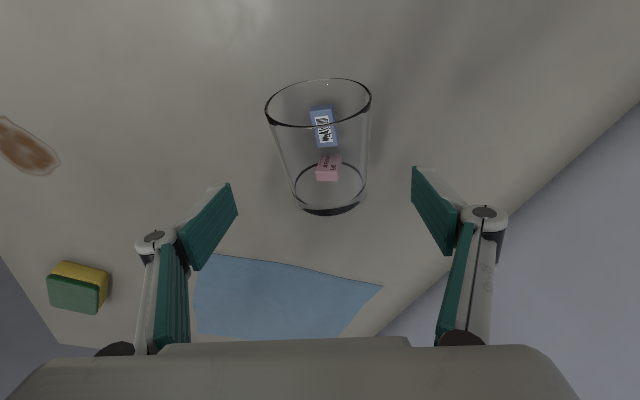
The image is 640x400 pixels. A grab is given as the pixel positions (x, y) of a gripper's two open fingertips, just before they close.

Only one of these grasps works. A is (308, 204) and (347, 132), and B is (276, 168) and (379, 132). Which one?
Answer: B

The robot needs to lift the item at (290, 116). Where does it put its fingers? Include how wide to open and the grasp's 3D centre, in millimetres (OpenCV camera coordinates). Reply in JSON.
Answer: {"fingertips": [[271, 161], [380, 151]], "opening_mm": 90, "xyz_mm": [4, -36, 230]}

